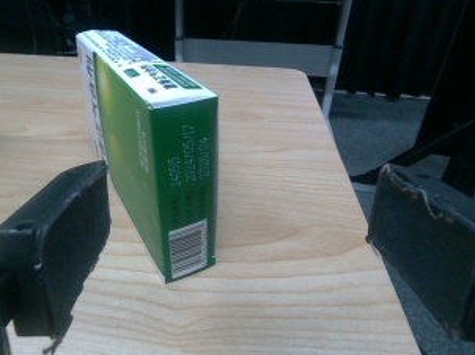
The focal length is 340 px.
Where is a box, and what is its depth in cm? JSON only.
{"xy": [151, 107], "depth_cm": 11.9}
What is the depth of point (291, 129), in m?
0.32
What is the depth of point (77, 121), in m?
0.32
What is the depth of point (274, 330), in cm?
14.6
